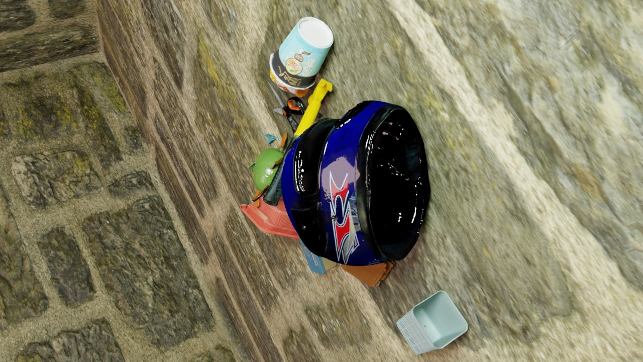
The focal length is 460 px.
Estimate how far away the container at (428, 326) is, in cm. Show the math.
Edges: (407, 342), (458, 308)
Actual size ≈ 12.3 cm
Size in pixels = √((458 - 407)² + (342 - 308)²) = 61 px
Depth = focal length · actual size / size in pixels = 460 · 12.3 / 61 = 92.8 cm
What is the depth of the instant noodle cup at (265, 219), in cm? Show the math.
Edges: (240, 206), (298, 239)
Actual size ≈ 19.5 cm
Size in pixels = √((298 - 240)² + (239 - 206)²) = 67 px
Depth = focal length · actual size / size in pixels = 460 · 19.5 / 67 = 133.9 cm
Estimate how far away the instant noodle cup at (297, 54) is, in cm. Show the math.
Edges: (326, 24), (278, 84)
Actual size ≈ 15.8 cm
Size in pixels = √((326 - 278)² + (84 - 24)²) = 77 px
Depth = focal length · actual size / size in pixels = 460 · 15.8 / 77 = 94.4 cm
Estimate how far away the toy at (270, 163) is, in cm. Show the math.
Edges: (286, 133), (253, 201)
Actual size ≈ 21.1 cm
Size in pixels = √((286 - 253)² + (201 - 133)²) = 76 px
Depth = focal length · actual size / size in pixels = 460 · 21.1 / 76 = 127.7 cm
